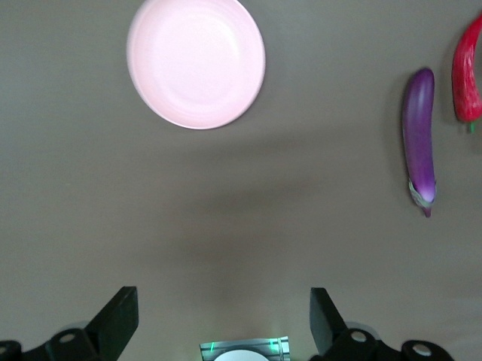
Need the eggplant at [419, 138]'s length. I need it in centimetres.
Roughly 22.4 cm.
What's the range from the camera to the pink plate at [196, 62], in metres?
Roughly 0.434 m.
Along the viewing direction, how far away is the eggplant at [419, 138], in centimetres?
Roughly 45.5 cm.
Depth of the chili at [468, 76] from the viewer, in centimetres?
Roughly 43.1 cm.
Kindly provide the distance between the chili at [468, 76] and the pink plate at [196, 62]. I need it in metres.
Roughly 0.407 m.
